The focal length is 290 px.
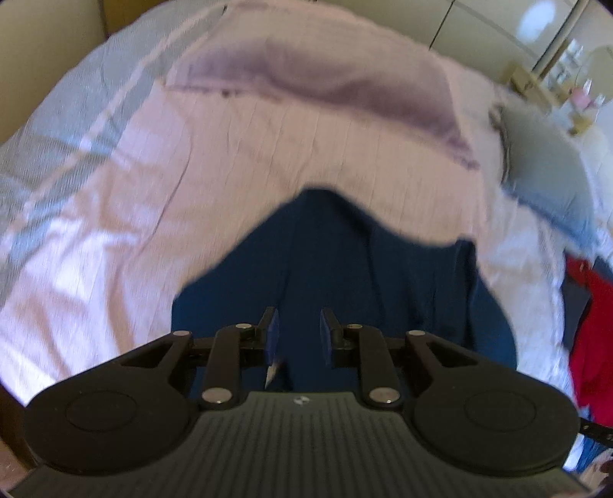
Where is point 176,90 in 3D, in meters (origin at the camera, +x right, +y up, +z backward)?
(-0.280, 0.344, -0.517)

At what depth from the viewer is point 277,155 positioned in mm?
509

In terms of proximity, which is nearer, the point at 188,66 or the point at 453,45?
the point at 188,66

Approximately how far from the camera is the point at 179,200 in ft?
1.437

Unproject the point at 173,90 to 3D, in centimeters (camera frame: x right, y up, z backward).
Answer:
(-28.6, 34.4, -51.6)

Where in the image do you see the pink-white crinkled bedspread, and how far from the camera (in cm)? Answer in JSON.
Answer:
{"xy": [161, 215], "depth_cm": 41.8}

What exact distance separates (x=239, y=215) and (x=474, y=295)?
1.409ft

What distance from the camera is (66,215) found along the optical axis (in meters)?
0.355

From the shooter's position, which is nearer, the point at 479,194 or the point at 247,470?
the point at 247,470

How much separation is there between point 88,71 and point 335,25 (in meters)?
0.684

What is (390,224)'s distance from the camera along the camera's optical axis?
1.653ft

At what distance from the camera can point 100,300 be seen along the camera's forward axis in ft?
1.062

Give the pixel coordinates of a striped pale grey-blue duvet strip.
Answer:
(58,126)

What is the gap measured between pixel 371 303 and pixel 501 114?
811 mm

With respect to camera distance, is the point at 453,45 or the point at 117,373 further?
the point at 453,45

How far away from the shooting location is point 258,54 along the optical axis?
0.503 m

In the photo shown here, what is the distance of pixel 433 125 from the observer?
584 millimetres

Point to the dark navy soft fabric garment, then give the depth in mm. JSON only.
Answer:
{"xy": [337, 261], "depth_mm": 421}

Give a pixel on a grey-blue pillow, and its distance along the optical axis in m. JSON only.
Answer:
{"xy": [544, 172], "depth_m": 0.573}

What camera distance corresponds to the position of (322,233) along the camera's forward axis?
17.01 inches

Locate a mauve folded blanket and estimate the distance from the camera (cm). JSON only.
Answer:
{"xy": [326, 73], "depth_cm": 53.0}

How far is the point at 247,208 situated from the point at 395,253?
246mm
